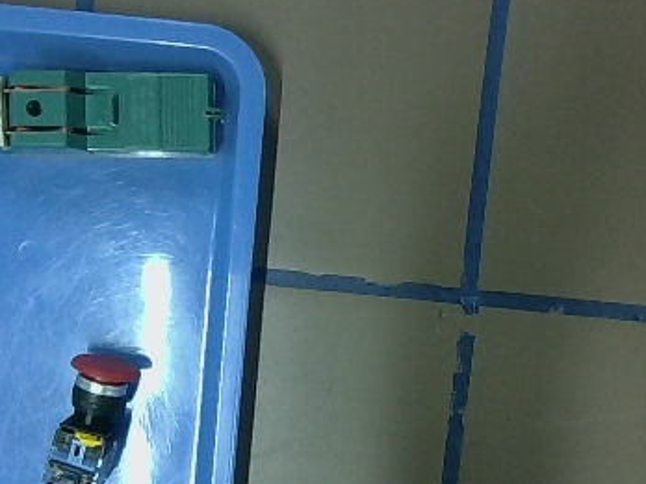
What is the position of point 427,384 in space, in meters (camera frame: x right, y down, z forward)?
(0.063, 0.086, 0.513)

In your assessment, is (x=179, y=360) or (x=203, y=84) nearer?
(x=203, y=84)

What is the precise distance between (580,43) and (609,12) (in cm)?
2.5

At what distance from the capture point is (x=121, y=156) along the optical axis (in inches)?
19.97

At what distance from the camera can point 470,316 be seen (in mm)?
512

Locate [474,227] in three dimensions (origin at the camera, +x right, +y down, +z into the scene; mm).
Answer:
(90, -9, 511)

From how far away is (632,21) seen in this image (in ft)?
1.664

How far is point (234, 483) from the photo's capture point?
1.687ft

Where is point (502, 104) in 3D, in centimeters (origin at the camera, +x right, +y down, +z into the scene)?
(10.5, -8.0, 50.9)

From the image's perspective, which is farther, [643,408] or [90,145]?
[643,408]

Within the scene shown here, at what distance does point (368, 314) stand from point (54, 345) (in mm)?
188

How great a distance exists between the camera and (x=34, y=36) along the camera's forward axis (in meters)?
0.483

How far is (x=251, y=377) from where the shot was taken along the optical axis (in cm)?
51.2

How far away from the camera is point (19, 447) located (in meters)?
0.514

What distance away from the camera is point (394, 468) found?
514 millimetres

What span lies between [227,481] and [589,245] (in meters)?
0.254

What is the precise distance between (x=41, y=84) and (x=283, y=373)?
0.211 meters

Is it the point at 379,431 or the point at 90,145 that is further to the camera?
the point at 379,431

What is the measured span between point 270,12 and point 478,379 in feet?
0.815

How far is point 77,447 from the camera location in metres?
0.476

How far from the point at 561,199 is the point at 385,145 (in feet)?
0.358
